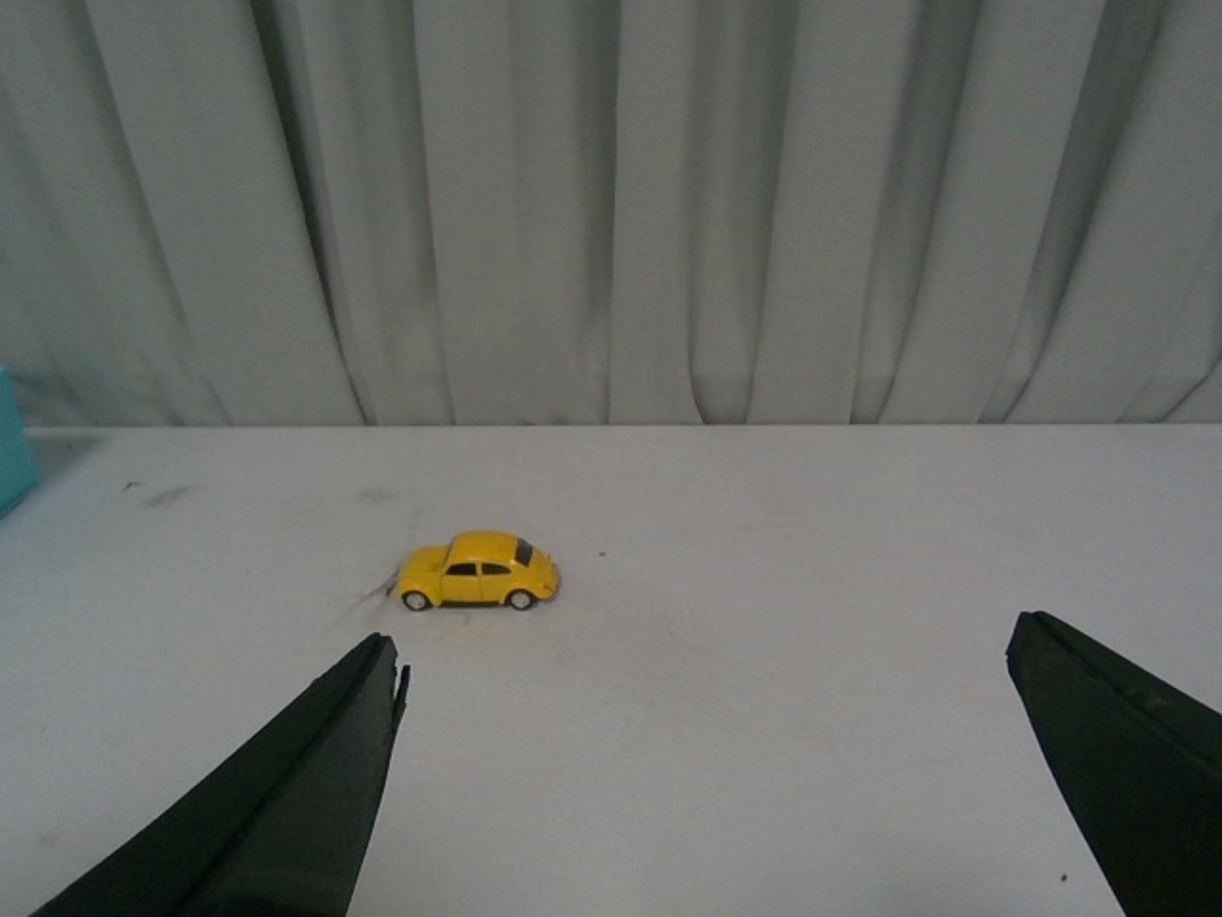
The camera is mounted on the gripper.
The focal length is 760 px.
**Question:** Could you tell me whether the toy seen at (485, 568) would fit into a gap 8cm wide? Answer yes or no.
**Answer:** Yes.

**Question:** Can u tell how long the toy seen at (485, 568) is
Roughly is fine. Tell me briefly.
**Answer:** I'd guess 10cm.

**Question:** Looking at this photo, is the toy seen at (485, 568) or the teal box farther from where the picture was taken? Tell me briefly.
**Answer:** I think the teal box.

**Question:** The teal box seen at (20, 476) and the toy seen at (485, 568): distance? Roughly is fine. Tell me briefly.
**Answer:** Roughly 42cm in a straight line.

